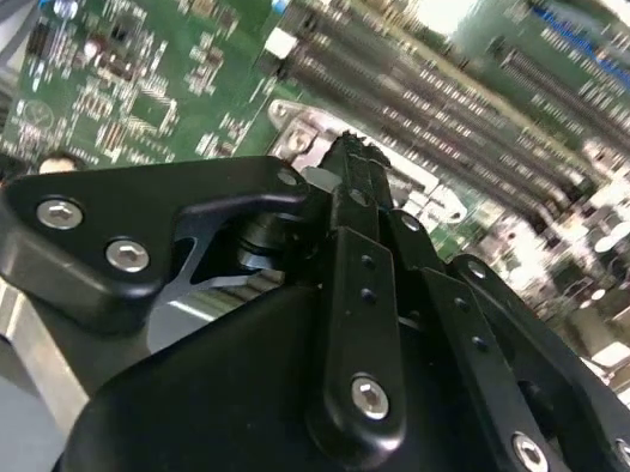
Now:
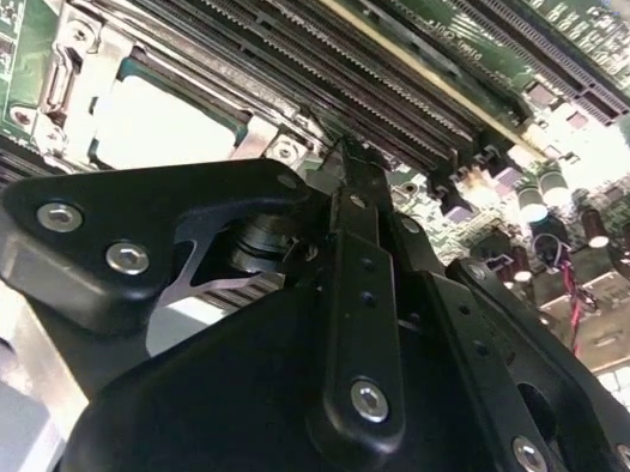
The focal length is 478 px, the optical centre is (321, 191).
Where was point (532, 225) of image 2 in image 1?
[599, 255]
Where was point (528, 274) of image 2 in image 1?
[603, 292]
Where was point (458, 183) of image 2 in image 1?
[556, 226]
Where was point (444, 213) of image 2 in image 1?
[550, 248]
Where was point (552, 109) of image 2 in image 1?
[614, 170]
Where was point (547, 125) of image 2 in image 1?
[611, 181]
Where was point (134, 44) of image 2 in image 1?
hidden
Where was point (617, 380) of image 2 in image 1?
out of view
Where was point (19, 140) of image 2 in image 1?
hidden
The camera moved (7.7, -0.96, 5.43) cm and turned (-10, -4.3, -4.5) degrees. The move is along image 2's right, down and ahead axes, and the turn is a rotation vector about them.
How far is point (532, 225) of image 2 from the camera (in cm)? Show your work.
In image 1: (599, 255)
Lens distortion: small
With the camera's turn undone = (599, 255) rotated by (10, 4.3, 4.5) degrees = (643, 196)
Shift in x = 643 - 532 = 111 px
Pixels from centre = 643 - 321 = 322 px
Depth = (focal length * move right - pixels from centre * move ahead) / shift = (478 * 7.7 - 322 * 5.43) / 111 = (3680.6 - 1748.46) / 111 = 1932.14 / 111 = 17.4 cm
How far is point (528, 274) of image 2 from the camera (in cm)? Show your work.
In image 1: (603, 292)
Lens distortion: small
With the camera's turn undone = (603, 292) rotated by (10, 4.3, 4.5) degrees = (640, 233)
Shift in x = 640 - 528 = 112 px
Pixels from centre = 640 - 321 = 319 px
Depth = (focal length * move right - pixels from centre * move ahead) / shift = (478 * 7.7 - 319 * 5.43) / 112 = (3680.6 - 1732.17) / 112 = 1948.43 / 112 = 17.4 cm
